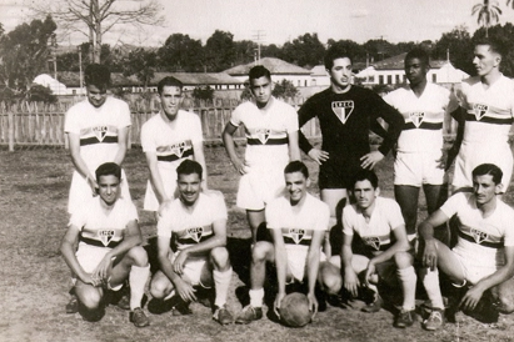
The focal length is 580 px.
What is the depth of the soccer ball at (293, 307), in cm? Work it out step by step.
Edges: (295, 292), (295, 327)
True size ≈ 26.6 cm
Size in pixels = 327 − 292 = 35 px
Depth = focal length × true size ÷ size in pixels = 580 × 26.6 ÷ 35 = 440.8 cm
